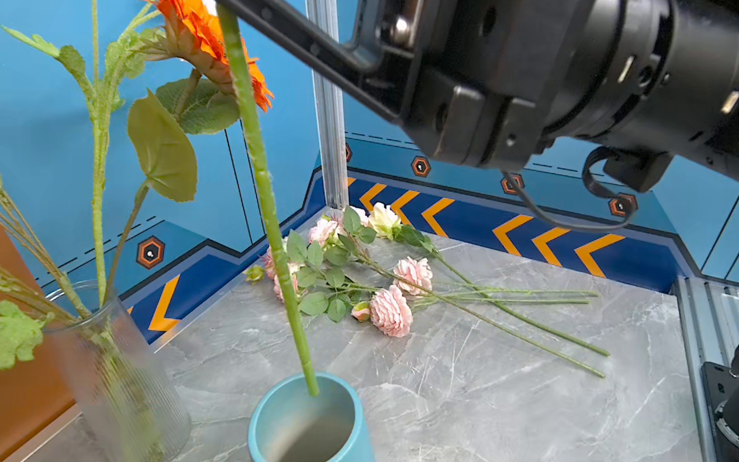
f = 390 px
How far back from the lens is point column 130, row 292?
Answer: 59.0 centimetres.
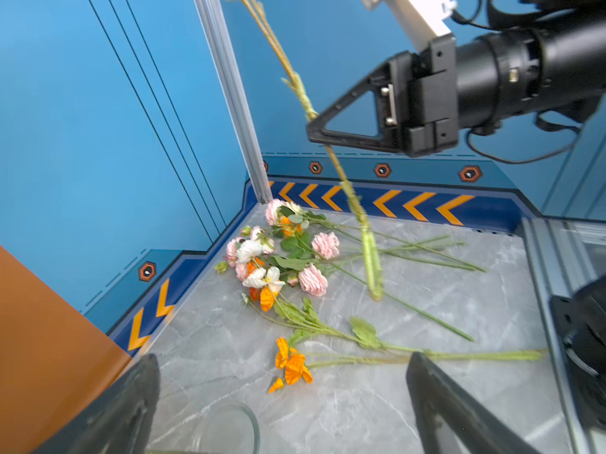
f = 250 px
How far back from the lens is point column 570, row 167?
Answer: 55.5 centimetres.
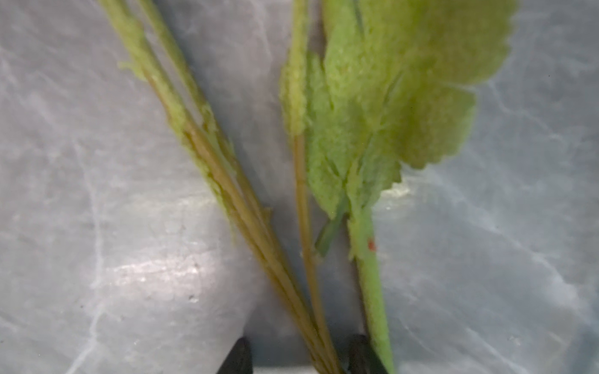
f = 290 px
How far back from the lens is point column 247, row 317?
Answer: 9.5 centimetres.
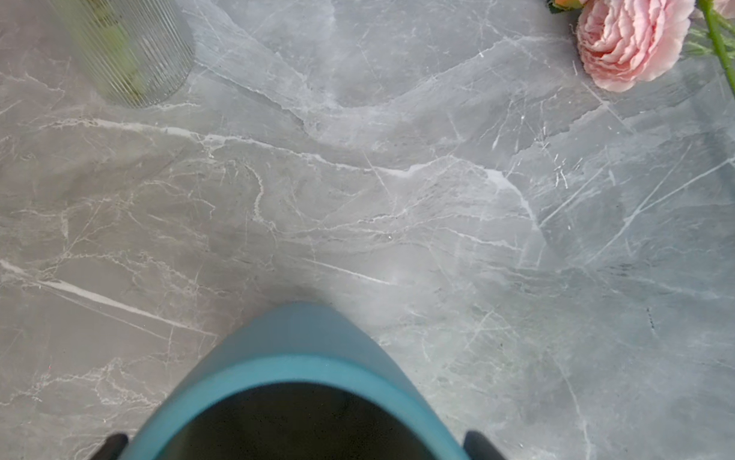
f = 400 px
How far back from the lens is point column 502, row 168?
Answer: 32.0 centimetres.
